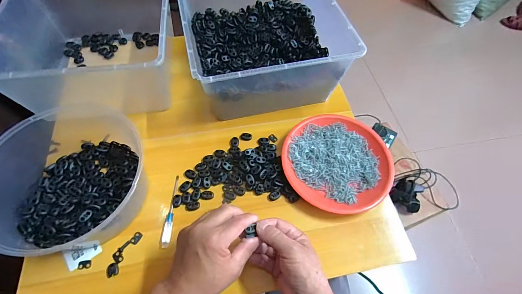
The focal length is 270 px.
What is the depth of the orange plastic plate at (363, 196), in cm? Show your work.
Opposite edges: (281, 163), (393, 163)
Real size ~ 20.5 cm
Apparent size = 393 - 281 = 112 px
Depth = focal length * real size / apparent size = 270 * 20.5 / 112 = 49.4 cm
